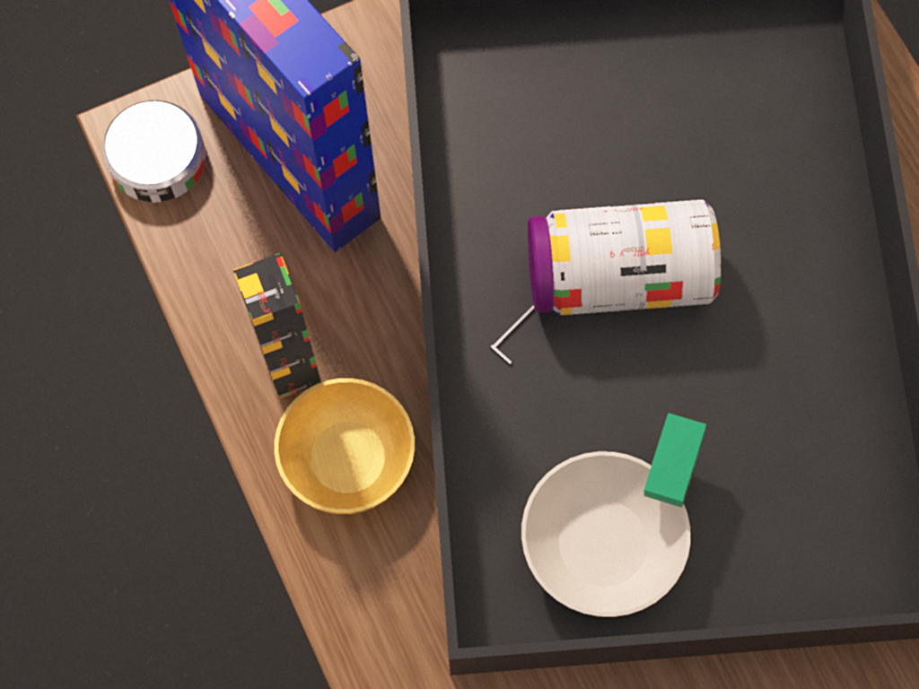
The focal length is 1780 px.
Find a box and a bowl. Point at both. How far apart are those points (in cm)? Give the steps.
Box: pixel (289, 103), depth ≈ 130.0 cm
Bowl: pixel (603, 536), depth ≈ 142.7 cm
Offset across the image ≈ 40.8 cm
Depth offset = 142.7 − 130.0 = 12.7 cm
Distance = √(offset across the image² + depth offset²) = √(40.8² + 12.7²) = 42.7 cm
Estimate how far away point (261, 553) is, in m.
2.27
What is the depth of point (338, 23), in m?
1.59
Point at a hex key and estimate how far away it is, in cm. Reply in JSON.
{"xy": [508, 333], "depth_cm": 148.7}
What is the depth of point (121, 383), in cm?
234.5
